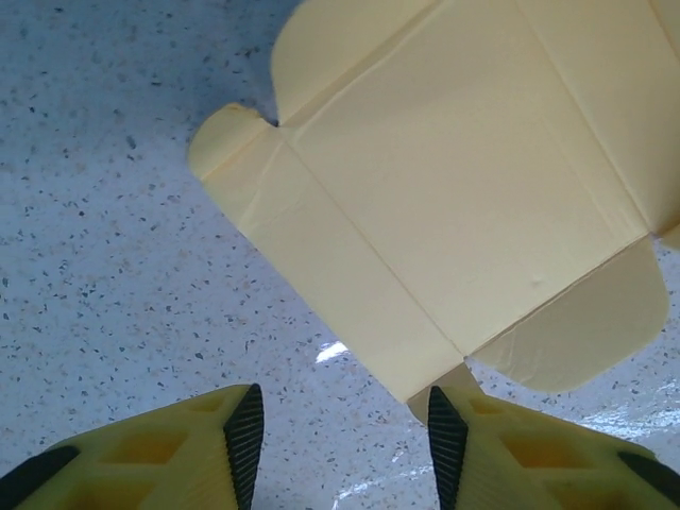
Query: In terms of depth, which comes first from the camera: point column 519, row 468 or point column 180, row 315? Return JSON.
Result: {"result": "point column 519, row 468"}
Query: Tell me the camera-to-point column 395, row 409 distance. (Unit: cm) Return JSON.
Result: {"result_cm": 22}
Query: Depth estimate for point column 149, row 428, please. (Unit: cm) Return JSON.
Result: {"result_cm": 7}
